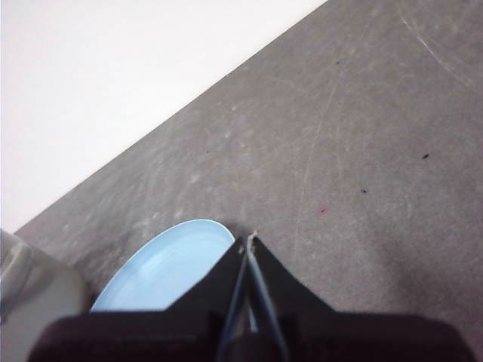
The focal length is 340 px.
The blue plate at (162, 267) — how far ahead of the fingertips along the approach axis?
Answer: 19.4 centimetres
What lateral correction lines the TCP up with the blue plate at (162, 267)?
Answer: left by 9.1 centimetres
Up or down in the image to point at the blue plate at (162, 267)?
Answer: down
